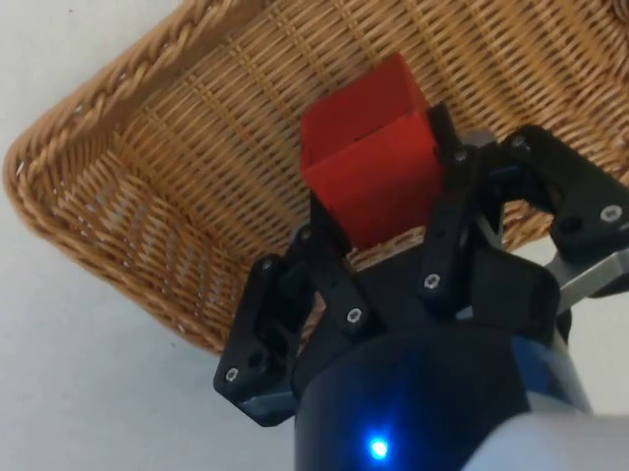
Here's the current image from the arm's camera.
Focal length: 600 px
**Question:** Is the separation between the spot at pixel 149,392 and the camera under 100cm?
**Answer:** yes

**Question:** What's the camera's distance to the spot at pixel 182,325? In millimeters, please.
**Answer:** 326mm

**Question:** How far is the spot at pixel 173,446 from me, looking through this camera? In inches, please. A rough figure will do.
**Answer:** 20in

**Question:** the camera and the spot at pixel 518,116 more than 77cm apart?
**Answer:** no

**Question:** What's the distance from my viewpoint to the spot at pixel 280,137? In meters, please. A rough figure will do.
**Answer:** 0.31m

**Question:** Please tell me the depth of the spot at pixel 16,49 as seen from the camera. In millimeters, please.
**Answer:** 294mm

